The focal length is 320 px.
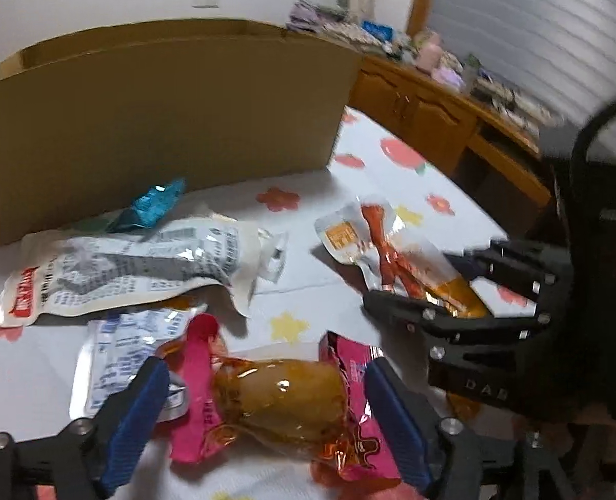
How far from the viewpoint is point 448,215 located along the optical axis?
0.296 metres

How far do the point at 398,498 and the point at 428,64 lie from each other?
1.754 meters

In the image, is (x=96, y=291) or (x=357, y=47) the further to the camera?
(x=357, y=47)

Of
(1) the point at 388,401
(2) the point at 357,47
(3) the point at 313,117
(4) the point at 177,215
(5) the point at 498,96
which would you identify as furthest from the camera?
(2) the point at 357,47

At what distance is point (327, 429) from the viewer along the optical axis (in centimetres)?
11.0

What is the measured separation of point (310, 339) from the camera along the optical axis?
164mm

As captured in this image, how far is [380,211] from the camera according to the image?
0.222 m

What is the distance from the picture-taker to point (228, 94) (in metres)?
0.189

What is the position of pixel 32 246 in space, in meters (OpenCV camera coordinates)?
(-0.186, -0.008, 0.155)

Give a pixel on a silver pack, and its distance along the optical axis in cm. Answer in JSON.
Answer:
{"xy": [122, 354], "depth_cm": 11.8}

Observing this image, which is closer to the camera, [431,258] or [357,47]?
[431,258]

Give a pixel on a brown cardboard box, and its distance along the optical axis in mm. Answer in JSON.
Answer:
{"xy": [148, 134], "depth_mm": 177}

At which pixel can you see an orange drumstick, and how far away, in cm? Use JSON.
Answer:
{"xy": [281, 400], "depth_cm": 10.7}

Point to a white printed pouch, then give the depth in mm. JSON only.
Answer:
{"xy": [127, 272], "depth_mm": 153}

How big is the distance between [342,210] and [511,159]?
1.175m

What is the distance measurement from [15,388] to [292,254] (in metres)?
0.187

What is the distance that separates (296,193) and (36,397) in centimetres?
23.4

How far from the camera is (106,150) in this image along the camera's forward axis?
0.543ft

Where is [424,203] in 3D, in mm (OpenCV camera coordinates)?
(118, -48, 300)

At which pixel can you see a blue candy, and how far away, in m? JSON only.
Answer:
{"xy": [153, 206], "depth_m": 0.172}

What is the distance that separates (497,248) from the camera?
0.192 m

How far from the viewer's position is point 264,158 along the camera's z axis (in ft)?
0.818
